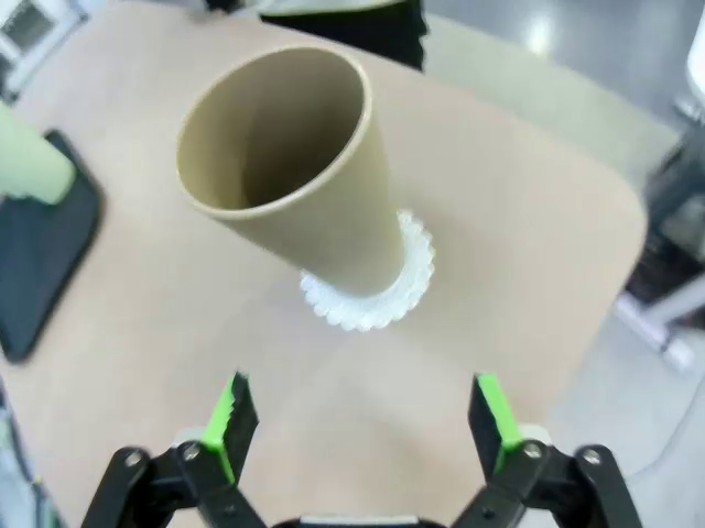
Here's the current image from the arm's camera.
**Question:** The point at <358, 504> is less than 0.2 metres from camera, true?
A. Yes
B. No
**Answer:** B

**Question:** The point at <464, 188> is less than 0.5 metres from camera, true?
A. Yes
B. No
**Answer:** A

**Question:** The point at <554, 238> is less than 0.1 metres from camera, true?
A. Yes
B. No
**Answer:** B

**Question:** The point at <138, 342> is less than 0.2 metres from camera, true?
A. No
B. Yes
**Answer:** A

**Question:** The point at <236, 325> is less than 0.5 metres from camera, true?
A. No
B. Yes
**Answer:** B

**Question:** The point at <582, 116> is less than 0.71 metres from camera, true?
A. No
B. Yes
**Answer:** A

